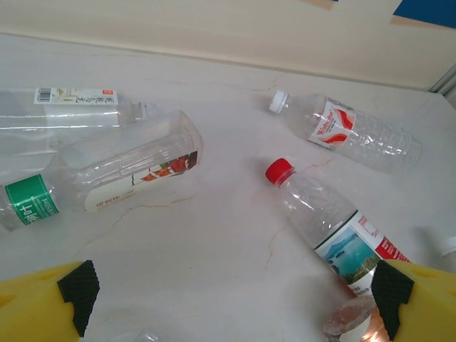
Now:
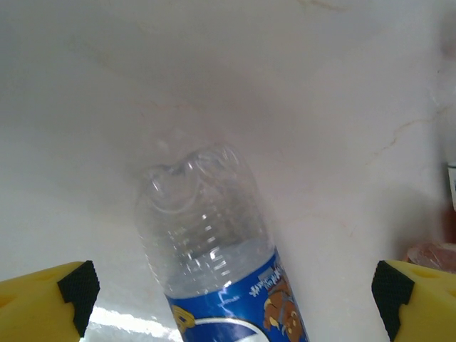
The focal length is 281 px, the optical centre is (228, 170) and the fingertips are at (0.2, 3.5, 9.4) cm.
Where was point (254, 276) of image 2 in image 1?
out of view
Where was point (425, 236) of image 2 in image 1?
[333, 304]
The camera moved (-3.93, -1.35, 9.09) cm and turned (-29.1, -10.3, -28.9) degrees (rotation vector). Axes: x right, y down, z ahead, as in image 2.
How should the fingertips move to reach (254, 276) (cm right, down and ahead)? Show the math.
Match in image 1: out of view, so can't triangulate
Depth ≈ 13.4 cm
Right of the camera = (x - centre x) · depth / focal length = (254 - 228) · 13.4 / 281 = 1.2 cm
Down from the camera = (y - centre y) · depth / focal length = (276 - 170) · 13.4 / 281 = 5.1 cm
From the fingertips = (right, down, depth) - fingertips = (1.2, 5.1, 13.4) - (0.2, 3.5, 9.4) = (1.0, 1.6, 4.0) cm
Between the fingers? no
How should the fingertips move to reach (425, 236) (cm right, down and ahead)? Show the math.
Match in image 1: (333, 304)
Lens distortion: small
With the camera's turn undone = (333, 304) rotated by (29.1, 10.3, 28.9) degrees = (334, 203)
Shift in x = 334 - 425 = -91 px
Pixels from centre = 334 - 228 = 106 px
Depth = (focal length · move right - pixels from centre · move ahead) / shift = (281 · (-3.93) - 106 · 9.09) / (-91) = (-1104.33 - 963.54) / (-91) = -2067.87 / (-91) = 22.7 cm
Right of the camera ≈ 16.1 cm
Down from the camera ≈ 5.3 cm
From the fingertips = (right, down, depth) - fingertips = (16.1, 5.3, 22.7) - (0.2, 3.5, 9.4) = (15.9, 1.8, 13.3) cm
Between the fingers? no
